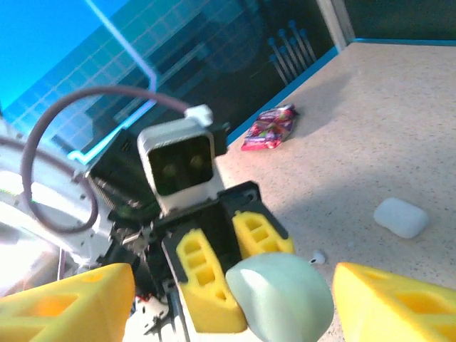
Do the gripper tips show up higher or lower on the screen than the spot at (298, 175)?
Lower.
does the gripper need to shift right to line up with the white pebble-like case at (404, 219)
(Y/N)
Y.
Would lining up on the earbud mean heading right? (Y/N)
Y.
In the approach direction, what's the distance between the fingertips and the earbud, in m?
0.230m.
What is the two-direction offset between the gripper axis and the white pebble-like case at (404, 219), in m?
Right 0.220m; down 0.134m.
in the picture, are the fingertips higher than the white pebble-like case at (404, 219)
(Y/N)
N.
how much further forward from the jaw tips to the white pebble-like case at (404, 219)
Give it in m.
0.222m.
